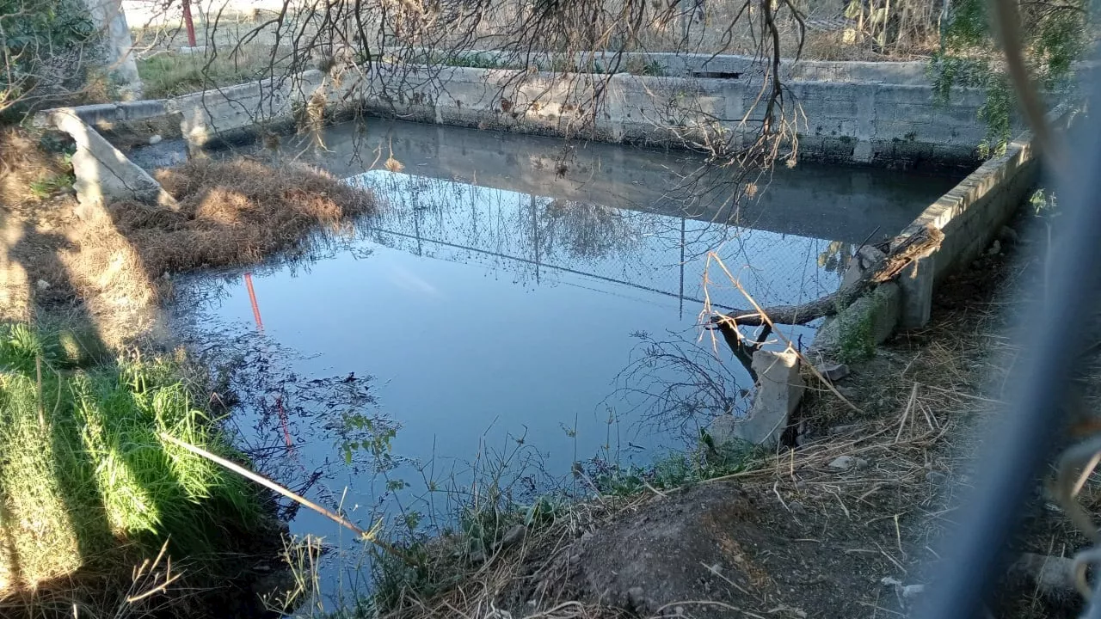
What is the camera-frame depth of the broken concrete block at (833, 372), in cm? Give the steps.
Edges: (817, 370), (849, 370)
Actual span across the line of sight ≈ 19.2 cm
Span in the image = 849 − 817 = 32 px
Focal length ≈ 800 px
Distance = focal length × actual span ÷ span in the image = 800 × 19.2 ÷ 32 = 480.0 cm
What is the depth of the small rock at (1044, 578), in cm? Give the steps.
Edges: (1010, 572), (1072, 580)
Actual span across the line of sight ≈ 17.4 cm
Span in the image = √((1072 − 1010)² + (580 − 572)²) = 63 px
Distance = focal length × actual span ÷ span in the image = 800 × 17.4 ÷ 63 = 221.0 cm
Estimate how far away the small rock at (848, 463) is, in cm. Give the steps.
Edges: (827, 465), (868, 462)
Actual span across the line of sight ≈ 18.7 cm
Span in the image = √((868 − 827)² + (465 − 462)²) = 41 px
Distance = focal length × actual span ÷ span in the image = 800 × 18.7 ÷ 41 = 364.9 cm
